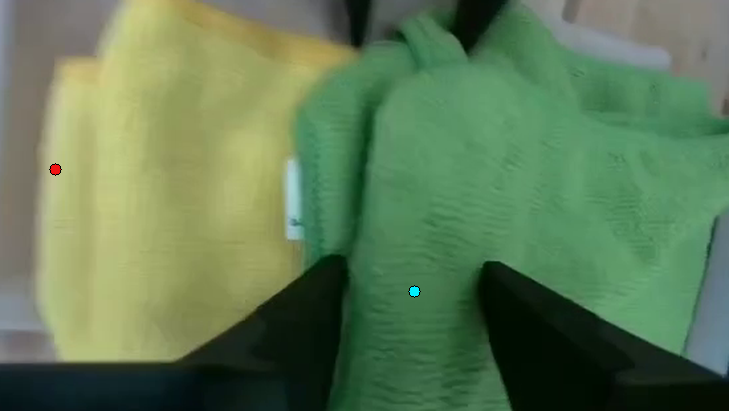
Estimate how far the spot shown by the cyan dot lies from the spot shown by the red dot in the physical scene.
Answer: It's about 3.4 in.
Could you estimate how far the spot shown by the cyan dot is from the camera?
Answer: 3.8 in, roughly.
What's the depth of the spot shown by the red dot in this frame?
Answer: I'd estimate 3.9 in.
